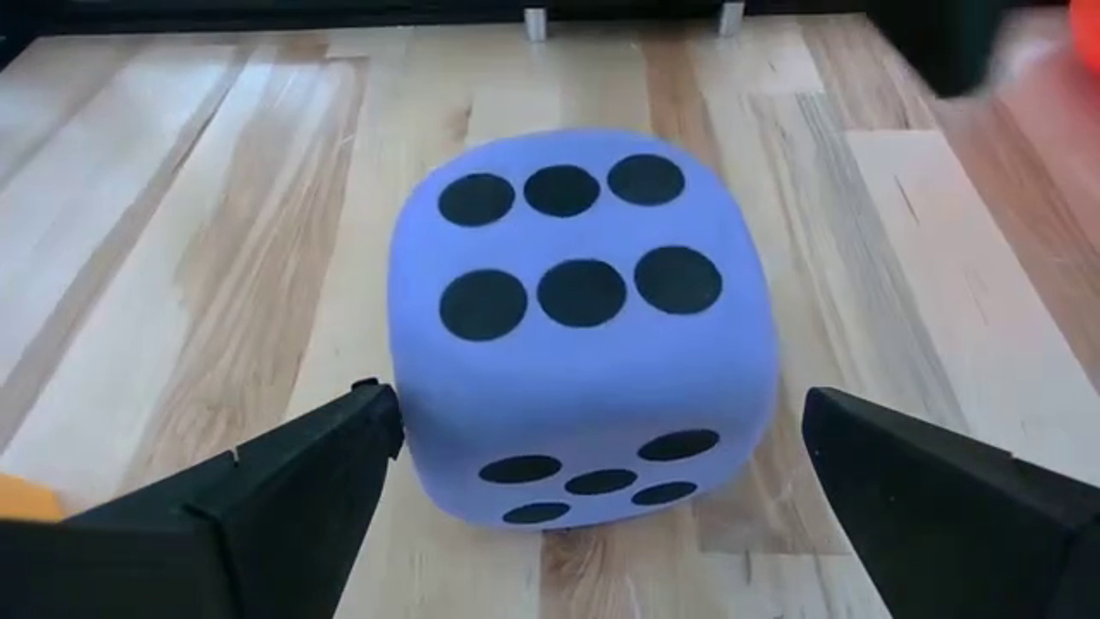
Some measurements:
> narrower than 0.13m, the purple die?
Yes
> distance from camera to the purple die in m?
0.097
